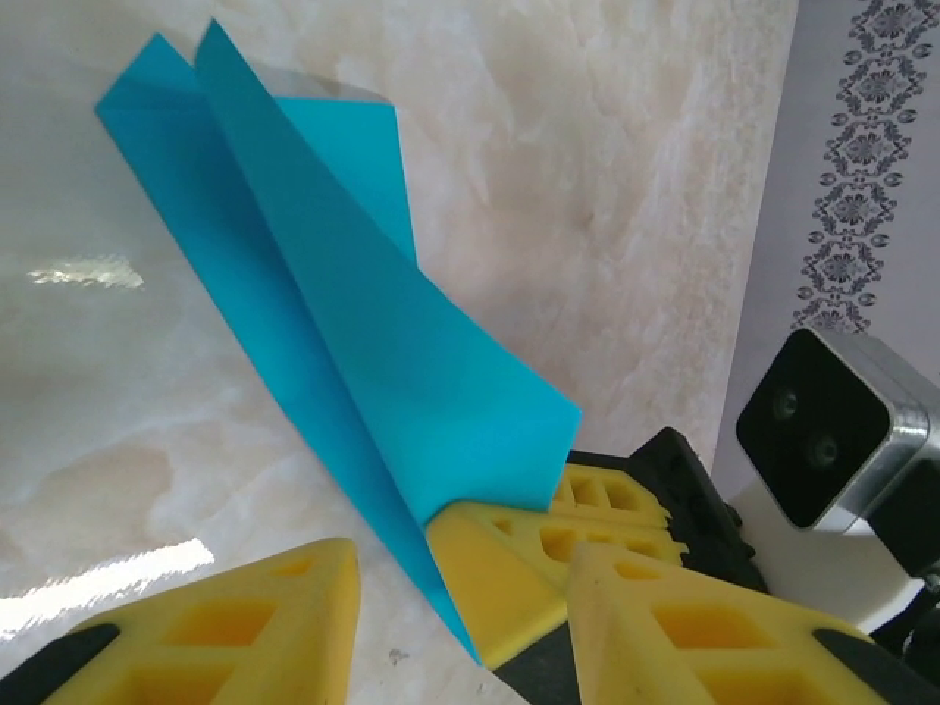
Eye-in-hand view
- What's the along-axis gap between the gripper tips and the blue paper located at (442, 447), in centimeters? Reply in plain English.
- About 3.3 cm, forward only.
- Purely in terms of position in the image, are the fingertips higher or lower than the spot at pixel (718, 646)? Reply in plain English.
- The fingertips are higher in the image.
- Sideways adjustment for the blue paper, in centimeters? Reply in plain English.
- Around 0.5 cm to the left.
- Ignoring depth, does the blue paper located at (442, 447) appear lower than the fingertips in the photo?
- No.
